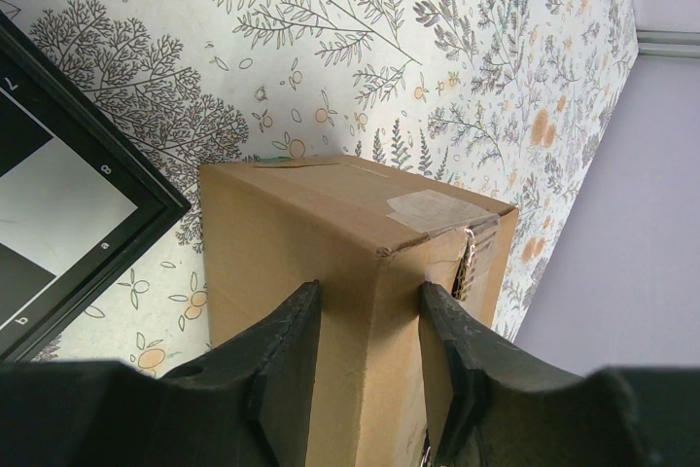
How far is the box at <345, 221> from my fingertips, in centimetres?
2.7 centimetres away.
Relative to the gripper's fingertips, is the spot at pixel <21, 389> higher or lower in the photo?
In the photo, the spot at pixel <21, 389> appears lower than the gripper's fingertips.
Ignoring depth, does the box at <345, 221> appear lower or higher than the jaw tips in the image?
In the image, the box at <345, 221> appears higher than the jaw tips.
